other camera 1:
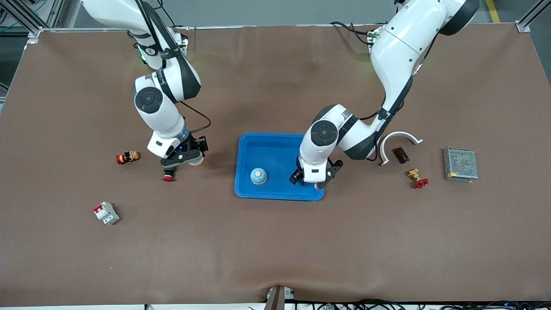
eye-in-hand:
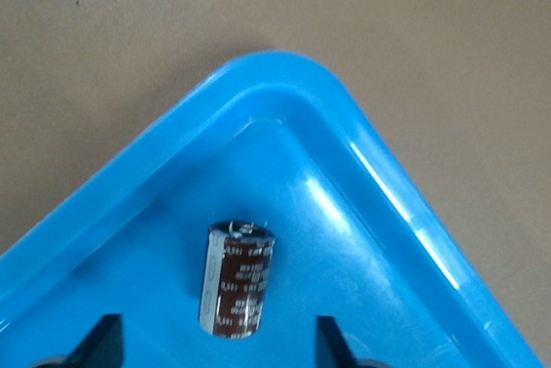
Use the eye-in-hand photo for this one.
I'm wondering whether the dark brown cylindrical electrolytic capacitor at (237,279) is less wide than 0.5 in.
No

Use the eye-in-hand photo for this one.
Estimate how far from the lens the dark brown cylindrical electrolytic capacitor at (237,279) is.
6 in

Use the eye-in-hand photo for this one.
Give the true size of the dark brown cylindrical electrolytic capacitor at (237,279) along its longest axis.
2 in

